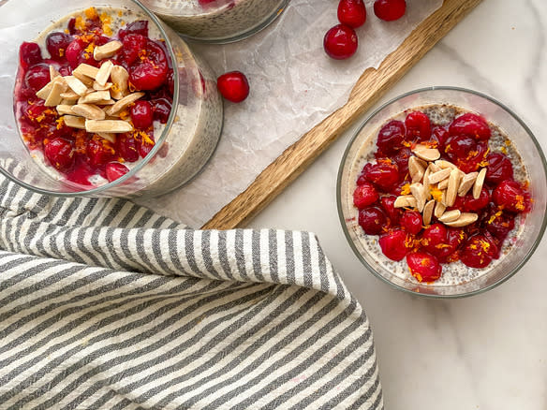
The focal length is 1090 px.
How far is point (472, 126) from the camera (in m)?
0.544
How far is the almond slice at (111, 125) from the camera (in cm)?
52.8
